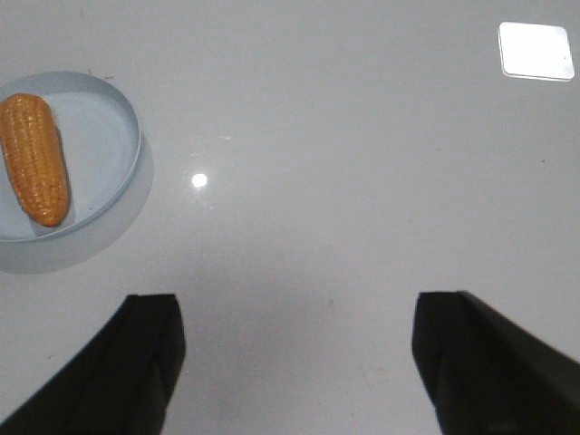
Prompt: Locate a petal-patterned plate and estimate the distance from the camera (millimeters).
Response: I can't answer that: there isn't a petal-patterned plate in the photo.

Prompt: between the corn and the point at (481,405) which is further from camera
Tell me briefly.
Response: Farther: the corn

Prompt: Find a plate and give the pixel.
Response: (122,153)

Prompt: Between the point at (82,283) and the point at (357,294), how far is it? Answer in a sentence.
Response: I get 229 millimetres.

